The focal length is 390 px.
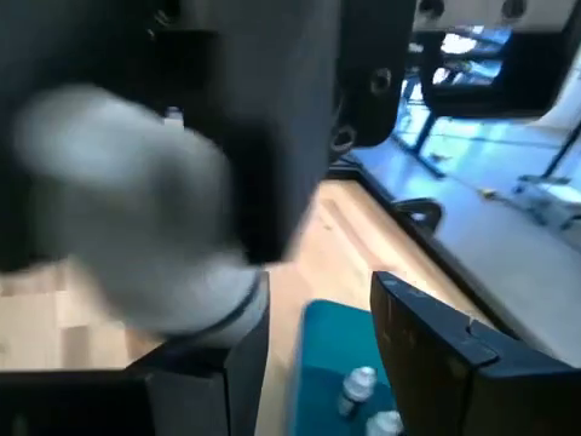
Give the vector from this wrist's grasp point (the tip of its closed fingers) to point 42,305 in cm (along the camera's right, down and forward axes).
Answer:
(-20.6, 5.1, 19.9)

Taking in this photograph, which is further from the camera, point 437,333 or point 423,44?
point 423,44

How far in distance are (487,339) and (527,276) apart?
2.500 metres

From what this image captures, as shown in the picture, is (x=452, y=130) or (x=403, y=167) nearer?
(x=403, y=167)

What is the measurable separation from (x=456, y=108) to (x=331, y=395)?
25.3 centimetres

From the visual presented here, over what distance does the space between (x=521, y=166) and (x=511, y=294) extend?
6.820 feet

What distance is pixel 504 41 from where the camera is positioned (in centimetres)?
11.9

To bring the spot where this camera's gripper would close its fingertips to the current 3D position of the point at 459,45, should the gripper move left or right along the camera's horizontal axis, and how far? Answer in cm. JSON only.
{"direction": "right", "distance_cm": 4.0}

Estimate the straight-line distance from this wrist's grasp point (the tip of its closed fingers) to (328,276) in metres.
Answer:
0.321

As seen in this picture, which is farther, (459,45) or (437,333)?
(459,45)

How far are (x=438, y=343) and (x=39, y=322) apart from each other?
320mm

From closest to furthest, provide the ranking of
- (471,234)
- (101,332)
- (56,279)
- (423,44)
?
(423,44), (101,332), (56,279), (471,234)

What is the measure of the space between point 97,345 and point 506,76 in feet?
1.001

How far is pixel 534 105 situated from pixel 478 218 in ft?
9.160

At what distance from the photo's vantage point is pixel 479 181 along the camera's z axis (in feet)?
10.340

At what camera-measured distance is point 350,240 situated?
0.494 meters

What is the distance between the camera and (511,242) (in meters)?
2.461

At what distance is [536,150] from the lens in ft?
12.967

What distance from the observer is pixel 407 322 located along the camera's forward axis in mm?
80

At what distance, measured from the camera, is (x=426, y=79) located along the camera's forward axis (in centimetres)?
12.2

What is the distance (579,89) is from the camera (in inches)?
123.27

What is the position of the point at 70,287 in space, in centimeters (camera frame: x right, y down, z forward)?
(-18.5, 5.9, 32.9)

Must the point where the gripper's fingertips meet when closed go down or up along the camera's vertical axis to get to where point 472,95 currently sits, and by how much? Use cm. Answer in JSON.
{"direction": "up", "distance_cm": 5.7}

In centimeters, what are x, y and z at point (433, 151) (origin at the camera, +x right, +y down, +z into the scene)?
(123.2, -56.8, 338.3)

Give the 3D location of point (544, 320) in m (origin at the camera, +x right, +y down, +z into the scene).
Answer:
(1.234, 0.498, 1.904)

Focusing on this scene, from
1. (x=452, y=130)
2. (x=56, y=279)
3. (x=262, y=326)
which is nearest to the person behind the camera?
(x=262, y=326)

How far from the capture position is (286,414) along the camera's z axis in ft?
0.921
